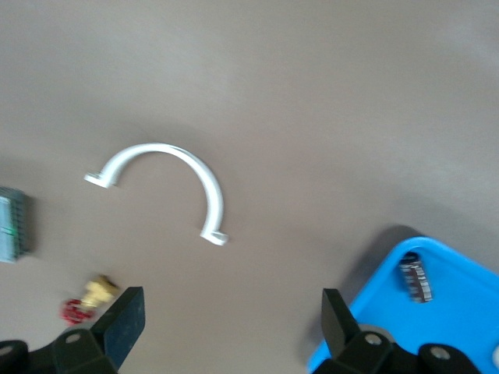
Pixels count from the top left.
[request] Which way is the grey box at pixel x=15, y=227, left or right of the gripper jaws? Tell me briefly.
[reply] Left, I think.
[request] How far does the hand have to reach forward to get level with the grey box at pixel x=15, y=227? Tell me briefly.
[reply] About 25.7 cm along the axis.
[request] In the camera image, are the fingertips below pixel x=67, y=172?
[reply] Yes.
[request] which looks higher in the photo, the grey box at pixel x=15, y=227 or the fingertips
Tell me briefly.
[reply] The grey box at pixel x=15, y=227 is higher in the photo.
